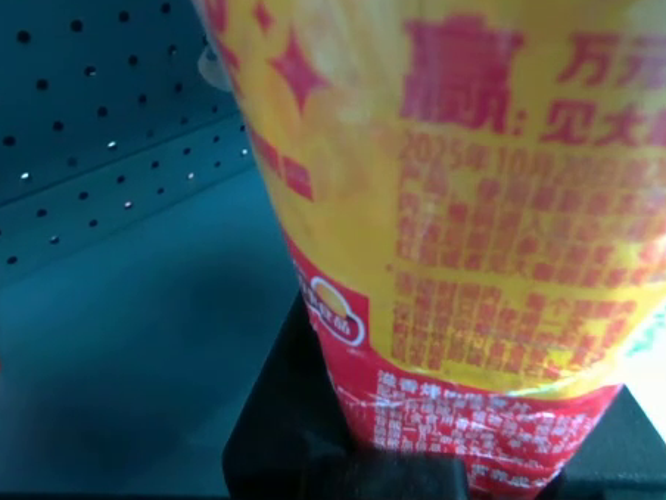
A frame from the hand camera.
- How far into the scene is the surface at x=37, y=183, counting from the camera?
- 29.3 cm
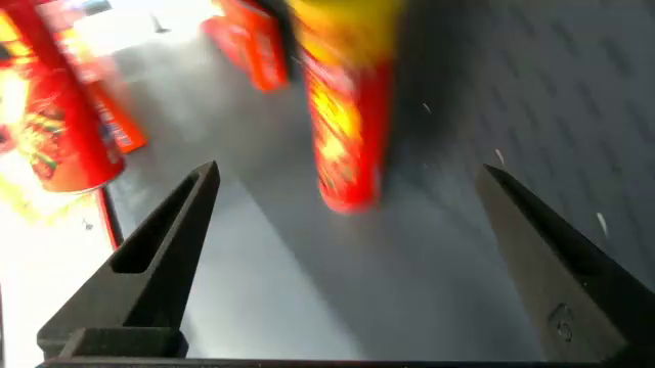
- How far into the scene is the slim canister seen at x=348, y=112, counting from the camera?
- 26.0 cm
